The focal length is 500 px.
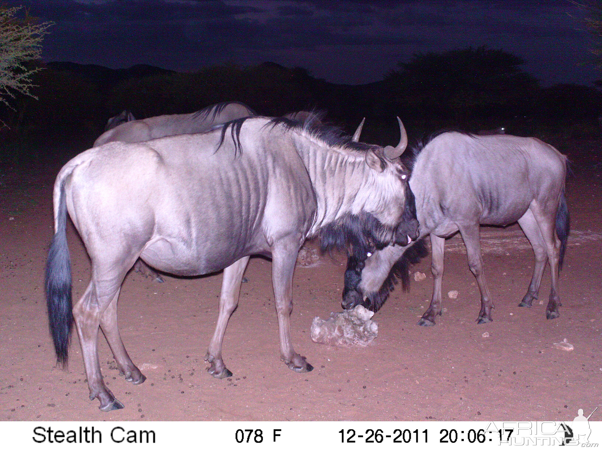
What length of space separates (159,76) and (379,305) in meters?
31.7

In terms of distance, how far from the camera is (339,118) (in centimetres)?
2836

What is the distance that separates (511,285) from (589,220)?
342cm

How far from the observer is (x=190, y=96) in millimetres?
28484

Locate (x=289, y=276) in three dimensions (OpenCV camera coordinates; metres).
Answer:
(-0.08, 0.38, 3.66)

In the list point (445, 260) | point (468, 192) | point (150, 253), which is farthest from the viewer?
point (445, 260)

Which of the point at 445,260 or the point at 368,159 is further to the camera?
the point at 445,260

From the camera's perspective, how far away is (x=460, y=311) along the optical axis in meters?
5.01

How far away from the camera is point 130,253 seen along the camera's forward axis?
9.70 ft

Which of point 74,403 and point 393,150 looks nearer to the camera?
point 74,403

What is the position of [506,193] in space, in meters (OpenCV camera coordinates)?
(2.06, -0.33, 4.99)

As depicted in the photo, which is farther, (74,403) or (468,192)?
(468,192)

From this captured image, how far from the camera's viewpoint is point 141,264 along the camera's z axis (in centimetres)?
565

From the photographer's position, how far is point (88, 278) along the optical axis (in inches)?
212

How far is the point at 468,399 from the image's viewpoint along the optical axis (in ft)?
11.1

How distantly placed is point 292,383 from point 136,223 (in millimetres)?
1598

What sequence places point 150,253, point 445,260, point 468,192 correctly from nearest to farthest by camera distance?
1. point 150,253
2. point 468,192
3. point 445,260

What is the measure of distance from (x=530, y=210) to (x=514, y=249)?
5.12 ft

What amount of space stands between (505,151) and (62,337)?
4.42 meters

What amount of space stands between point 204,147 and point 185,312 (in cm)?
203

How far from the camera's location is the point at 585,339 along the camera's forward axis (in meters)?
4.24

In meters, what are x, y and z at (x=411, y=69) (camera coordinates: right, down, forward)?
(5.65, -8.01, 25.44)

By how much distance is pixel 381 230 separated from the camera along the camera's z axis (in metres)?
4.00
